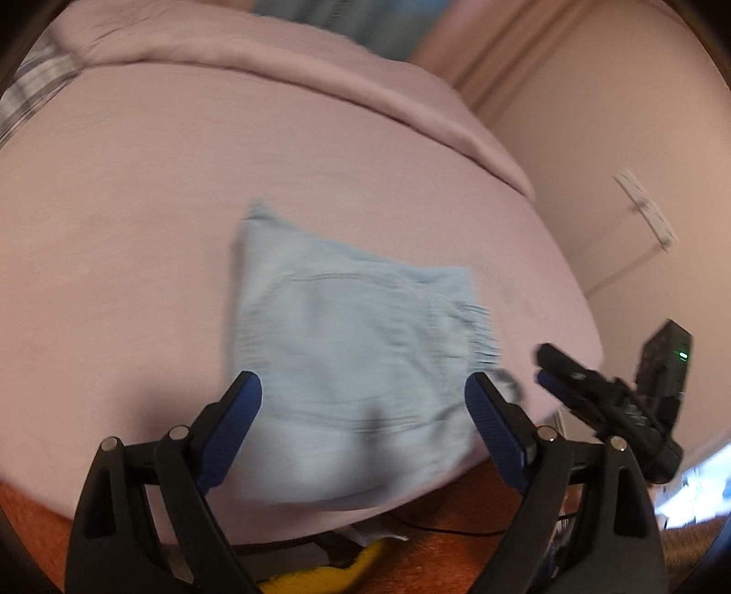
Taking the spot at column 464, row 248 as the reference, how far behind it is the spot at column 562, row 302 in depth?
~150 millimetres

Could you estimate how far the spot at column 575, row 139 is from the camera?
~880 millimetres

How far away does the spot at column 324, row 251 sit from the point where this was shot?
~225 millimetres

